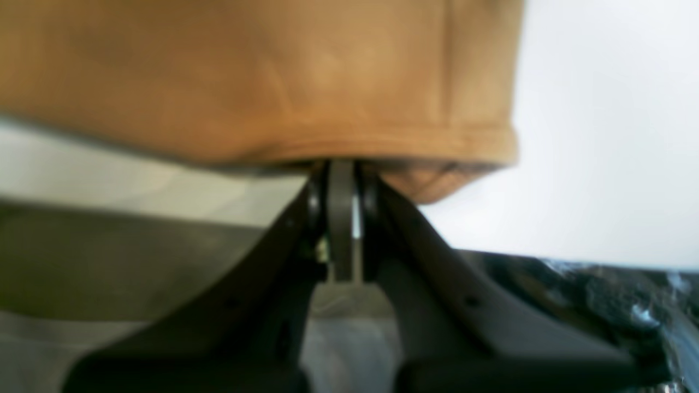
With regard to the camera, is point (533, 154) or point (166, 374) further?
point (533, 154)

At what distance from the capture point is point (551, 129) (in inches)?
5.27

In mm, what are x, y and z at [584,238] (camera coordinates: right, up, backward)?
(151, -27, -192)

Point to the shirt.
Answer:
[246,81]

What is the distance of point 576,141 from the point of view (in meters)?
0.142

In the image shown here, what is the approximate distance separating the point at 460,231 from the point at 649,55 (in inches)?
4.28

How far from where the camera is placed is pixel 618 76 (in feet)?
0.413

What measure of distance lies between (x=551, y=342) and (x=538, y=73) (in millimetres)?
108

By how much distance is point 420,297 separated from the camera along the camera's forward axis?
0.221 feet

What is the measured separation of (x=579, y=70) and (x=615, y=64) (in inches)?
0.68

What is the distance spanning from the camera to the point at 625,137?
0.148m

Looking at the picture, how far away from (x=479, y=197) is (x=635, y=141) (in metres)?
0.087

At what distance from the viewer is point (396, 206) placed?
87 mm

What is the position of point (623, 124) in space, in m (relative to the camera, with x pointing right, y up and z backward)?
(0.131, 0.035, -0.142)

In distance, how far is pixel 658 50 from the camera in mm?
123

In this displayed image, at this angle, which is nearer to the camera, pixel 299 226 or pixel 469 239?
pixel 299 226

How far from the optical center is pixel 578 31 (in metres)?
0.110

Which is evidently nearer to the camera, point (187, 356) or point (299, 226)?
point (187, 356)
